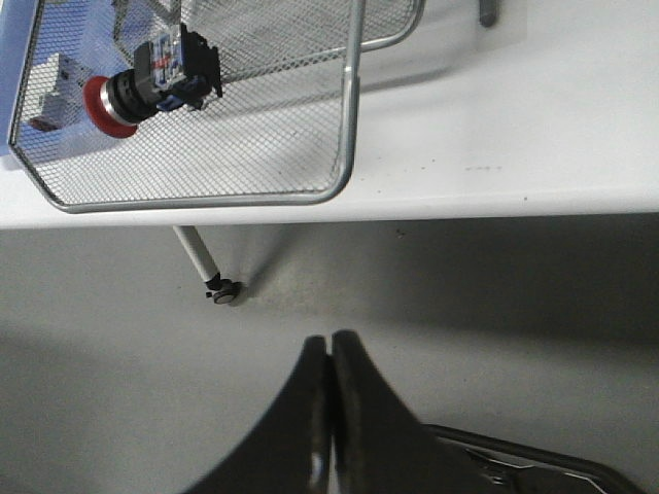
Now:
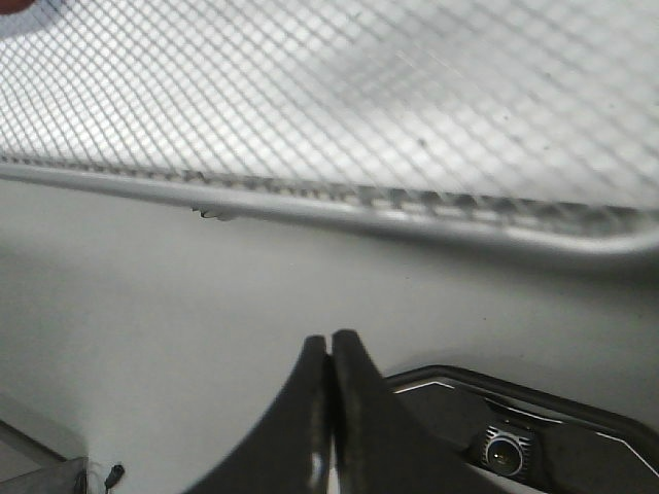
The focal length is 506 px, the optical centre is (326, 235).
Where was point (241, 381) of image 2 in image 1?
hidden
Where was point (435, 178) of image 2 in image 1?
[334, 213]
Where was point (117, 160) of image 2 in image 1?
[156, 223]
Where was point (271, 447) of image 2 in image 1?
on the gripper
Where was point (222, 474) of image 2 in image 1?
on the gripper
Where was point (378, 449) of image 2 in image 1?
on the gripper
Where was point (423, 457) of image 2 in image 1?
on the gripper
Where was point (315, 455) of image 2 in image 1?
on the gripper
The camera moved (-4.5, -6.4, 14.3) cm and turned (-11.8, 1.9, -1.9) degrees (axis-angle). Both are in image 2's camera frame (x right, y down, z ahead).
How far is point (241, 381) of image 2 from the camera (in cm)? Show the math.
In image 1: hidden, so can't triangulate
Depth ≈ 104.0 cm
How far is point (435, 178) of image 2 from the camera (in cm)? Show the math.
In image 1: (334, 213)
Lens distortion: small
Corrected for the turn = (334, 213) rotated by (11.8, -1.9, 1.9) degrees = (320, 106)
Disparity in x = 320 − 435 = -115 px
Pixels from centre = 320 − 326 = -6 px
Depth = (focal length × move right − pixels from centre × move ahead) / disparity = (506 × (-4.5) − (-6) × 14.3) / (-115) = (-2277 − (-85.8)) / (-115) = -2191.2 / (-115) = 19.1 cm
